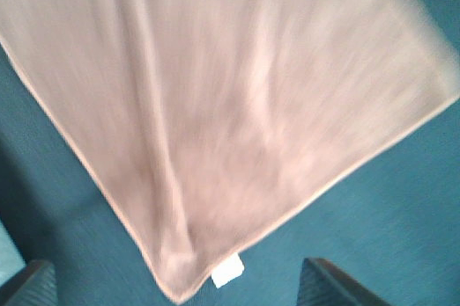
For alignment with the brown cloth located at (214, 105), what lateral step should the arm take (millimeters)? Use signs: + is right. 40
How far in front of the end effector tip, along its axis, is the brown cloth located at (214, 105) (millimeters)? 299
